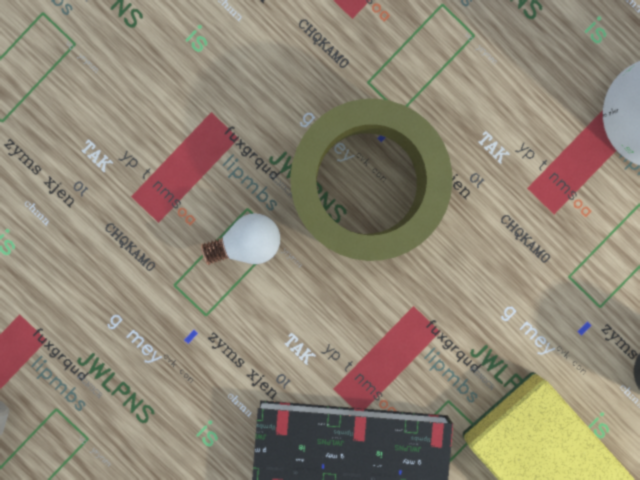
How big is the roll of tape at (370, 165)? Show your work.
True span ~ 11.1 cm
Opposite edges: (366, 99), (376, 260)
Span in pixels = sqrt((376 - 366)**2 + (260 - 99)**2) = 161 px
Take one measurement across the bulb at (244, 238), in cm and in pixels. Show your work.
True span ~ 4.7 cm
Opposite edges: (215, 239), (279, 238)
Span in pixels = sqrt((279 - 215)**2 + (239 - 238)**2) = 64 px
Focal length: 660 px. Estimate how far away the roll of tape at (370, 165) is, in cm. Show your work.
Depth = focal length * true span / span in pixels = 660 * 11.1 / 161 = 45.5 cm
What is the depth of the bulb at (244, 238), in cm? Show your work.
Depth = focal length * true span / span in pixels = 660 * 4.7 / 64 = 48.5 cm
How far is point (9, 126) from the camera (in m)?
0.50
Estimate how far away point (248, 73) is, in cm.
49.9
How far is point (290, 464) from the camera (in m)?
0.49
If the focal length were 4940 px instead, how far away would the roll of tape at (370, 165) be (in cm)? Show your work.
Depth = focal length * true span / span in pixels = 4940 * 11.1 / 161 = 340.6 cm
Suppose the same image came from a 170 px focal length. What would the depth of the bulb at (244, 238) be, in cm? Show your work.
Depth = focal length * true span / span in pixels = 170 * 4.7 / 64 = 12.5 cm
